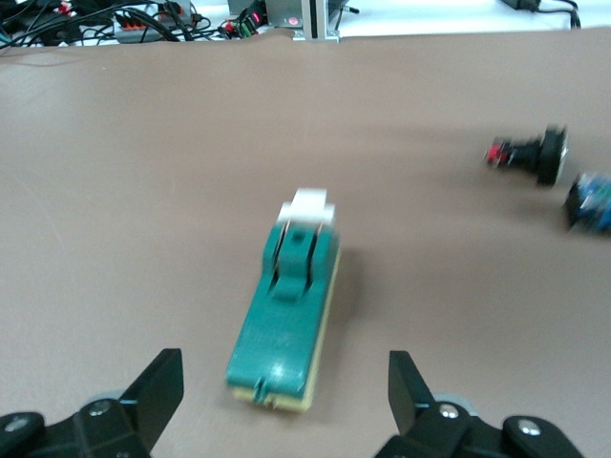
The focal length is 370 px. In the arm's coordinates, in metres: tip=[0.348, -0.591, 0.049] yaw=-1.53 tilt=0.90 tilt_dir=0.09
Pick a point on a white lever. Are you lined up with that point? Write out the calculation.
White lever: at (307, 207)
Spot straight below the gripper: (297, 421)
Error right in the image ≈ 0.011 m
Error up in the image ≈ 0.124 m
Image right, in the arm's axes = (cos(yaw), sin(yaw)) = (cos(-1.53), sin(-1.53)) = (0.041, -0.999)
Image up, in the arm's axes = (-sin(yaw), cos(yaw)) = (0.999, 0.041)
Move = error right · image right + error up · image up = 0.011 · (0.041, -0.999) + 0.124 · (0.999, 0.041) = (0.124, -0.006) m
Target = tip + move = (0.348, -0.591) + (0.124, -0.006) = (0.472, -0.597) m
Length of the move = √(0.124² + (-0.006)²) = 0.124 m
Lined up (within 0.02 m)? 0.124 ≥ 0.02, so no
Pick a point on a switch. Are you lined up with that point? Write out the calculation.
Switch: at (286, 315)
Spot straight below the gripper: (297, 421)
Error right in the image ≈ -0.004 m
Error up in the image ≈ 0.049 m
Image right, in the arm's axes = (cos(yaw), sin(yaw)) = (cos(-1.53), sin(-1.53)) = (0.041, -0.999)
Image up, in the arm's axes = (-sin(yaw), cos(yaw)) = (0.999, 0.041)
Move = error right · image right + error up · image up = -0.004 · (0.041, -0.999) + 0.049 · (0.999, 0.041) = (0.049, 0.006) m
Target = tip + move = (0.348, -0.591) + (0.049, 0.006) = (0.397, -0.585) m
Length of the move = √(0.049² + 0.006²) = 0.049 m
Lined up (within 0.02 m)? 0.049 ≥ 0.02, so no
